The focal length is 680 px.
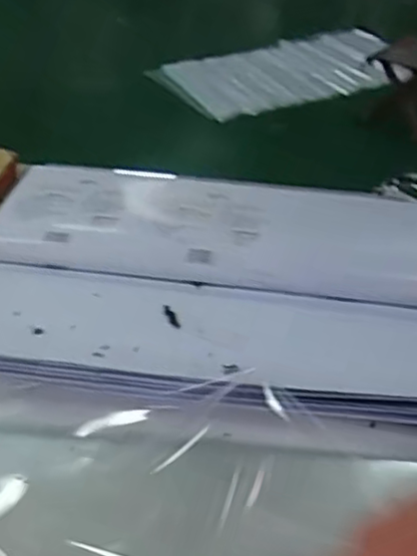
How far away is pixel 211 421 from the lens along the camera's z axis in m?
0.592

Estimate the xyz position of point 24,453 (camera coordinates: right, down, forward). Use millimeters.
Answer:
(-164, 156, 598)

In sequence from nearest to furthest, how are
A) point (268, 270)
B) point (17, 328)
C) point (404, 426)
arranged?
point (404, 426)
point (17, 328)
point (268, 270)

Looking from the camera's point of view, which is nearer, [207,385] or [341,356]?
[207,385]

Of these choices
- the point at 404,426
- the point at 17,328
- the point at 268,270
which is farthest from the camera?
the point at 268,270

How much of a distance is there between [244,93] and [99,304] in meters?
2.226

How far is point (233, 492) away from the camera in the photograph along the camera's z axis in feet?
1.958

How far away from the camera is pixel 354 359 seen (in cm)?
67.8

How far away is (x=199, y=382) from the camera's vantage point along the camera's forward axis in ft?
1.918

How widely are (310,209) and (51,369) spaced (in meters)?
0.357

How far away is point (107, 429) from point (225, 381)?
115 mm

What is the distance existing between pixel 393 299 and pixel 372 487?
0.221 meters

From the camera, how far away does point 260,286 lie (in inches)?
28.80

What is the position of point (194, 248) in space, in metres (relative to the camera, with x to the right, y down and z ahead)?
(-0.016, -0.032, 0.741)

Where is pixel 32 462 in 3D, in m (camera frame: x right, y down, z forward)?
(-0.157, 0.165, 0.598)

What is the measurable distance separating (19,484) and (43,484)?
21 mm

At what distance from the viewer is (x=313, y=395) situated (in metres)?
0.579

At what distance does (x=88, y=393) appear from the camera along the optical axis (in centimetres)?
59.2

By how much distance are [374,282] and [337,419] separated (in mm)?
205

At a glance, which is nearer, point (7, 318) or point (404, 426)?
point (404, 426)

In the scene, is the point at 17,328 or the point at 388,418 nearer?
the point at 388,418

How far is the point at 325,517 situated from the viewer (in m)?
0.592

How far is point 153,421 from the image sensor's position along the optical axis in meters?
0.595
